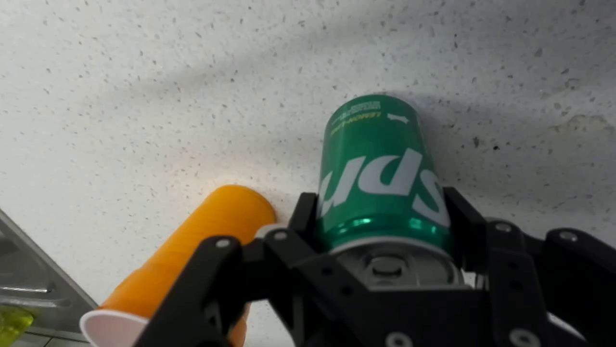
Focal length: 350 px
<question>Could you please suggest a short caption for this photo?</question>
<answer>Robot gripper holding a green can</answer>
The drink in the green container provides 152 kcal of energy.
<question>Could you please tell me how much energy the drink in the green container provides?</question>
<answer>152 kcal</answer>
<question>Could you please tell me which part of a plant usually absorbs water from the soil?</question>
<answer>The roots</answer>
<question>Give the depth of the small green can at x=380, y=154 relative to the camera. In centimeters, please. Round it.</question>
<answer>15 centimeters</answer>
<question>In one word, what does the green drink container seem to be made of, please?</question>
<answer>Metal</answer>
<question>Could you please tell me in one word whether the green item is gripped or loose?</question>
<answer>Gripped</answer>
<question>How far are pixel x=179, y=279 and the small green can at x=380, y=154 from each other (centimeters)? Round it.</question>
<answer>9 centimeters</answer>
